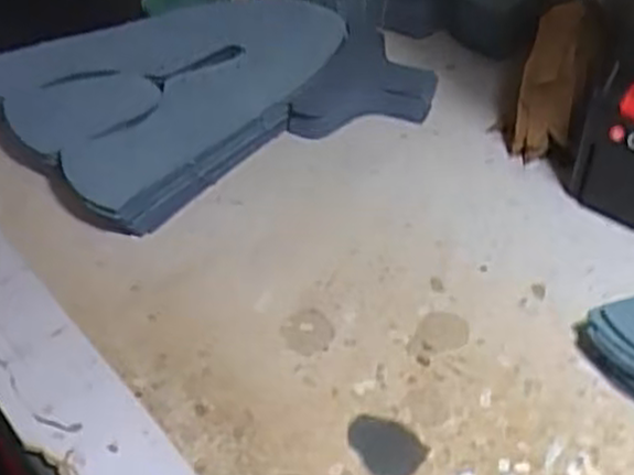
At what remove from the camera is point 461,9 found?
2.456ft

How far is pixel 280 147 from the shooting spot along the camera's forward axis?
2.129 ft

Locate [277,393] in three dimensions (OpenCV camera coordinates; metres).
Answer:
(-0.022, 0.085, 0.467)

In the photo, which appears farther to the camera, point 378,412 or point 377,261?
point 377,261

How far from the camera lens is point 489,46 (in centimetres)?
75.9

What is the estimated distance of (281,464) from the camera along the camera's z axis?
43.4 centimetres

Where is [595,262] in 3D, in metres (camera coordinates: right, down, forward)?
(0.183, 0.017, 0.552)

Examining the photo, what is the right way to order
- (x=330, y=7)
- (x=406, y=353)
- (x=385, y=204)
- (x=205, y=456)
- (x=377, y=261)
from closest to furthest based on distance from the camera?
(x=205, y=456)
(x=406, y=353)
(x=377, y=261)
(x=385, y=204)
(x=330, y=7)

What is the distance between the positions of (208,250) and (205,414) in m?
0.136

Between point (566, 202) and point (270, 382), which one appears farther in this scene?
point (566, 202)

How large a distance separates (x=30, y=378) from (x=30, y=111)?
23.9 cm

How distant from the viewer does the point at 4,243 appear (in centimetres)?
56.3

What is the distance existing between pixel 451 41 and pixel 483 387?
395mm

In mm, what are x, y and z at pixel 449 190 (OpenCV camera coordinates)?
(96, -34, 612)

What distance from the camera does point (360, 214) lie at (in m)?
0.596

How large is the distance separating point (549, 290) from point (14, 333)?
32.1cm

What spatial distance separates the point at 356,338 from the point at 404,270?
67 millimetres

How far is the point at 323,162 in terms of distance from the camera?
0.645 m

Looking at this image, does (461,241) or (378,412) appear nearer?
(378,412)

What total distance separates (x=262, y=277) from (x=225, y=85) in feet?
0.636

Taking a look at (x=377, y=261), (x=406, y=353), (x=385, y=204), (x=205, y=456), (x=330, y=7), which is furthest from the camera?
(x=330, y=7)

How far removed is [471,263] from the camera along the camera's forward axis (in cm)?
54.8

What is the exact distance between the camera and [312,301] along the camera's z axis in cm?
52.0
